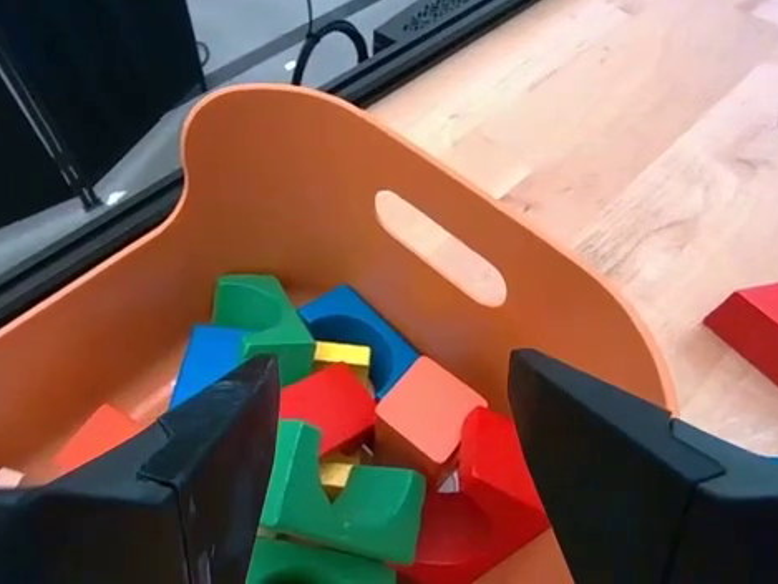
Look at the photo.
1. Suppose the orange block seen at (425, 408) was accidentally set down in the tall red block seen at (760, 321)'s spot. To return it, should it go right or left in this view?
Left
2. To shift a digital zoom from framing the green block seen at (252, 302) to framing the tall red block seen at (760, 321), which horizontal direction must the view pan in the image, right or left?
Right
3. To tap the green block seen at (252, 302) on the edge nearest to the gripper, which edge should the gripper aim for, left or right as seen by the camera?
Right
